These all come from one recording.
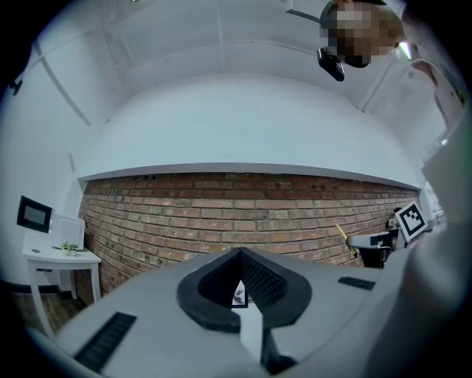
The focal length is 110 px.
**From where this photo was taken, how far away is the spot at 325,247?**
488mm

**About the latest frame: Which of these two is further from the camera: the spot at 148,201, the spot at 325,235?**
the spot at 148,201

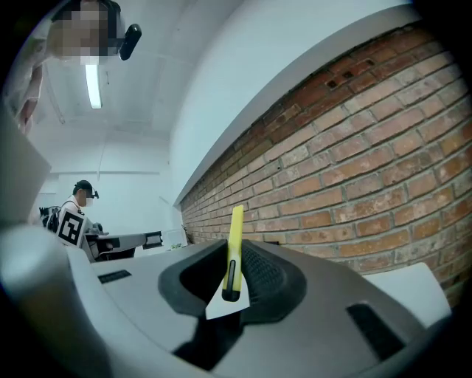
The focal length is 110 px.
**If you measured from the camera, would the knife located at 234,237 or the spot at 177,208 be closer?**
the knife located at 234,237

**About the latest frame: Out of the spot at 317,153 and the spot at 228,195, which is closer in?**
the spot at 317,153

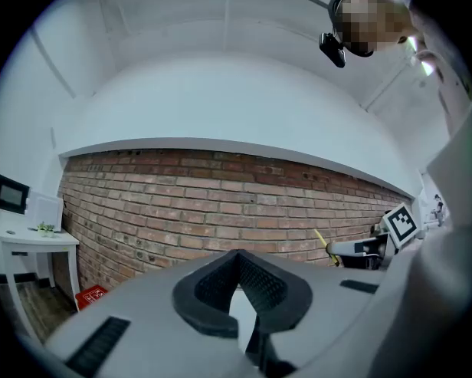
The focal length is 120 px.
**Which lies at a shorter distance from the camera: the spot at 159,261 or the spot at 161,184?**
the spot at 159,261

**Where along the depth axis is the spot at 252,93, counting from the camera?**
643mm

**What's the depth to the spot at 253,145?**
527mm

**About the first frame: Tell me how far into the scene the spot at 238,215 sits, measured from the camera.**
576mm

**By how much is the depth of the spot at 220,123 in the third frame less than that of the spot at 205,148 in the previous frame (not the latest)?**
111mm

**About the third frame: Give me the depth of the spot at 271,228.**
544mm

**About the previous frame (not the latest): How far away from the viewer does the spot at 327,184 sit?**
294mm

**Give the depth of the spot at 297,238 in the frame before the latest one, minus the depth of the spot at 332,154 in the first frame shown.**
-195mm

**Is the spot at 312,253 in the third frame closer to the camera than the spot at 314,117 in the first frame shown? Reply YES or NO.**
YES

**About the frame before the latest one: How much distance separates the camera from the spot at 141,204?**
1607mm

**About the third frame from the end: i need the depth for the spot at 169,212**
586mm

